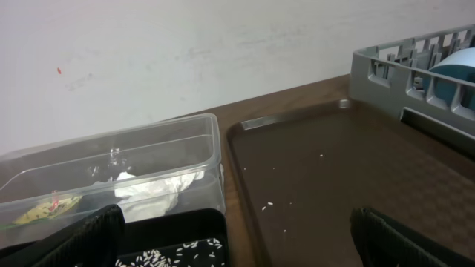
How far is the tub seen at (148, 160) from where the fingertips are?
32.2 cm.
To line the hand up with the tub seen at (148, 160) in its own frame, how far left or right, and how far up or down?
14.4 cm left and 13.5 cm down.
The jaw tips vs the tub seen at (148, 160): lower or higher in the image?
Lower.
